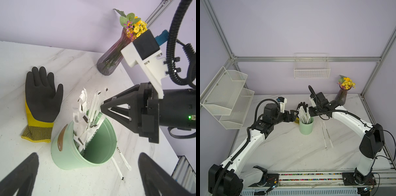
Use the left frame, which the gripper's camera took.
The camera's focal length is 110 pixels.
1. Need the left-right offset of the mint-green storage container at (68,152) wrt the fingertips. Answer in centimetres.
Left 4.2 cm.
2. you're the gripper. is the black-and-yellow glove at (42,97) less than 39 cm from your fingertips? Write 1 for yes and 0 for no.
1
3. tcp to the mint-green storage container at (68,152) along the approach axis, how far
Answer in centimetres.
8.2 cm.
